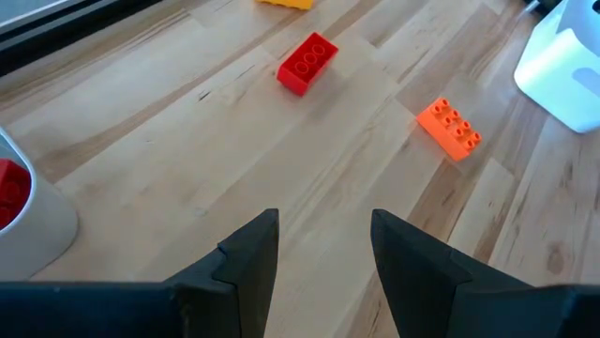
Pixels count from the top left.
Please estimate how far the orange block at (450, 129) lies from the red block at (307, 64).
~6.4 inches
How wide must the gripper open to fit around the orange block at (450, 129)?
~1.4 inches
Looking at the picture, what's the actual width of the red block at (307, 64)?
~1.2 inches
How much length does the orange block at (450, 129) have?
~2.5 inches
